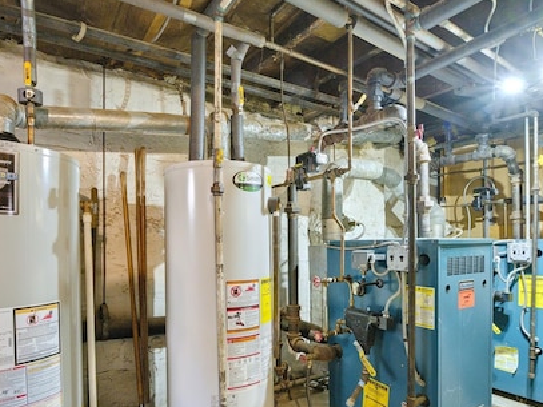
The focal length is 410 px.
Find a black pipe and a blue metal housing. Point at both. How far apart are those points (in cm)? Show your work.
Black pipe: pixel (198, 95), depth ~ 192.4 cm
Blue metal housing: pixel (434, 346), depth ~ 160.9 cm
Gap in the image plane ~ 147.9 cm
Depth gap = 192.4 - 160.9 = 31.5 cm
Straight-line distance = sqrt(gap in the image plane**2 + depth gap**2) = sqrt(147.9**2 + 31.5**2) = 151.2 cm
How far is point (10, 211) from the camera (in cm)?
131.3
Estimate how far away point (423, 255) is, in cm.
165.6
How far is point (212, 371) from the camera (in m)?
1.63
